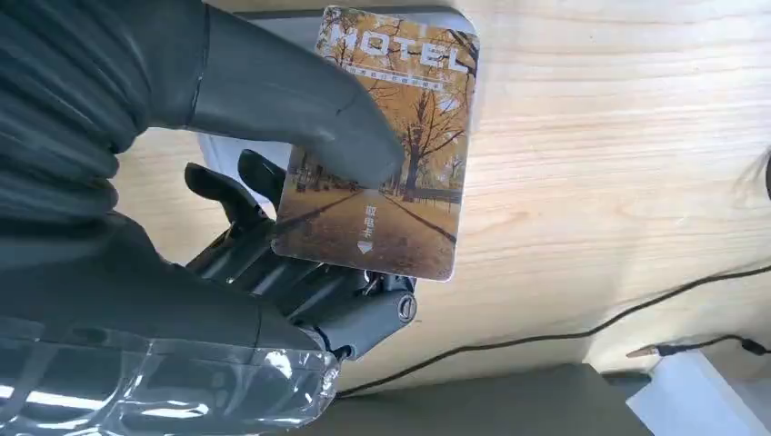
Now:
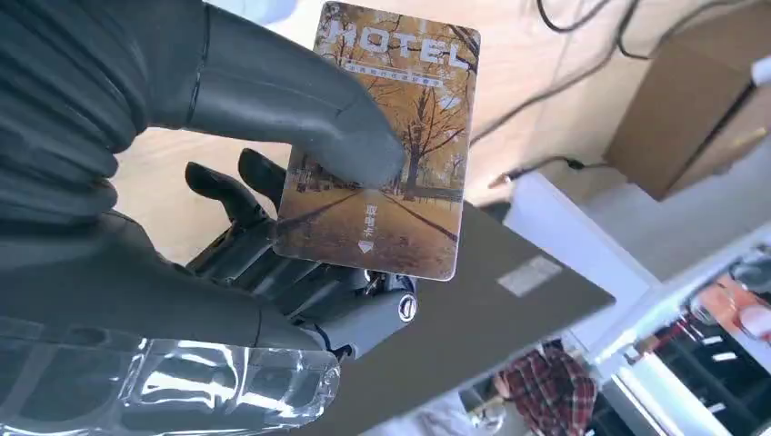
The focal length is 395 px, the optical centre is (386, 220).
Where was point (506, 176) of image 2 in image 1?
[654, 348]
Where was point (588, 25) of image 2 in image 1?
out of view
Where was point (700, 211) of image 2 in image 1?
out of view
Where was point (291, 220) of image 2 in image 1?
moved
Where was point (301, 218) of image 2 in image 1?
moved
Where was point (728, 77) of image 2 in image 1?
out of view
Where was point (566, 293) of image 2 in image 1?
out of view
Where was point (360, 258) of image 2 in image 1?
moved
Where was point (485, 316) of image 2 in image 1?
out of view
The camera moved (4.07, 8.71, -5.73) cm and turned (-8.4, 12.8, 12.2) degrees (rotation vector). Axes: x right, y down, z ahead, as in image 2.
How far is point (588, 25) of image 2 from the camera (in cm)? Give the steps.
Match in image 1: out of view, so can't triangulate
Estimated depth ≈ 43.9 cm
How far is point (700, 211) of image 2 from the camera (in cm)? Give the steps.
Match in image 1: out of view, so can't triangulate
Estimated depth ≈ 78.5 cm
